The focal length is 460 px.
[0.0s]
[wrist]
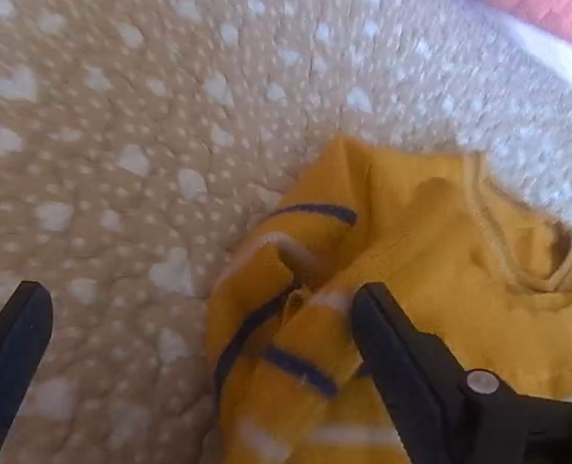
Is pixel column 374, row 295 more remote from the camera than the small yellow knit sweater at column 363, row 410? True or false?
false
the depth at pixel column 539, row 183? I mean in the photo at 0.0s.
354 mm
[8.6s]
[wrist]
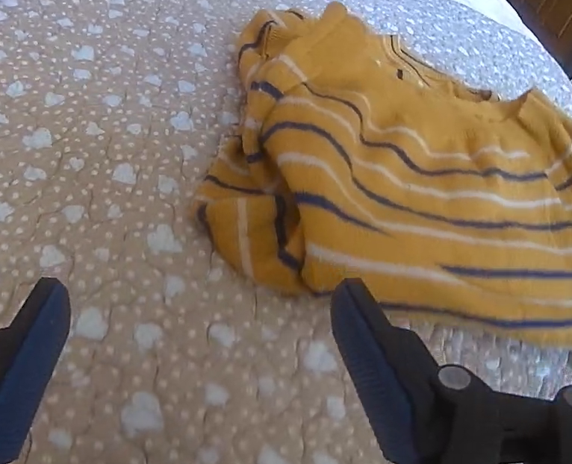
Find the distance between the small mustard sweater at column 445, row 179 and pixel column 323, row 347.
139 mm
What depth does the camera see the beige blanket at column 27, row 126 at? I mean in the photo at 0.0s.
147 mm
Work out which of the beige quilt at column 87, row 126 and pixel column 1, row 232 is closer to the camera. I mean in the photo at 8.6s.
pixel column 1, row 232
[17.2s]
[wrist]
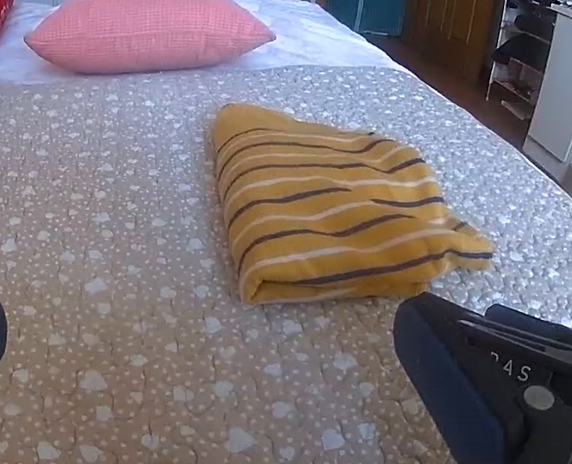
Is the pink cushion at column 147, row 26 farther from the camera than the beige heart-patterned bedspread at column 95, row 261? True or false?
true
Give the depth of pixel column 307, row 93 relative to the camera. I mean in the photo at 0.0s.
231 mm
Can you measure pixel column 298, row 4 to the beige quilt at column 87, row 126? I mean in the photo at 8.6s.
324 mm
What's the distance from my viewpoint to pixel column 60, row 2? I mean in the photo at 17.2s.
1882 mm
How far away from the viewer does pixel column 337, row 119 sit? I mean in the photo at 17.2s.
659 mm
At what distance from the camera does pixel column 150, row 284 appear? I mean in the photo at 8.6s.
215 mm
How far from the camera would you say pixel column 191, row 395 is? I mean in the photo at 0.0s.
154 mm
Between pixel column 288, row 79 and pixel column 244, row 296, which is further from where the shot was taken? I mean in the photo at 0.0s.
pixel column 288, row 79
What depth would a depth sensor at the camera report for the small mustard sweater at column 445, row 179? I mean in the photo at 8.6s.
292 mm
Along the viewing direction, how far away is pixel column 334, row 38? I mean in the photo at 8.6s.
296 mm
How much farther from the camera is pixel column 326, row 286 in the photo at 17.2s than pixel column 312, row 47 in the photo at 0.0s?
101 mm
